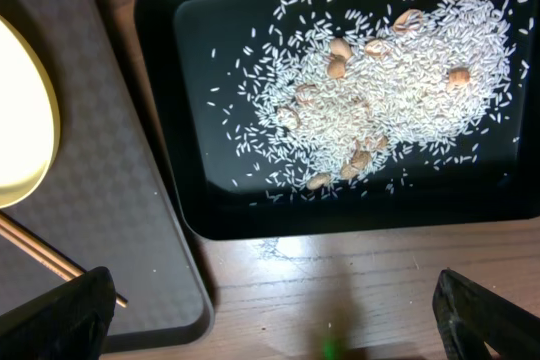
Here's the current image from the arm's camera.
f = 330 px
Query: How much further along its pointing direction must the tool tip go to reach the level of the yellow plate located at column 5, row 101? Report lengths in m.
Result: around 0.203 meters
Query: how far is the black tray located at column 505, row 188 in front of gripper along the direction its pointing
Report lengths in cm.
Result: around 15.8 centimeters
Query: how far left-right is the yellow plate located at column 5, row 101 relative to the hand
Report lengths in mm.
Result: 227 millimeters to the left
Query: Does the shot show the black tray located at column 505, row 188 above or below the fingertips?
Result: above
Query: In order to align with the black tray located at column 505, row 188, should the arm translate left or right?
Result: right
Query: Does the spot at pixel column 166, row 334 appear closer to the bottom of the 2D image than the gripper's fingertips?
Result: yes
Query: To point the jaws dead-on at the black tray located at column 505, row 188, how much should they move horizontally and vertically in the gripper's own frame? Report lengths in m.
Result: 0.185 meters to the right, then 0.042 meters down
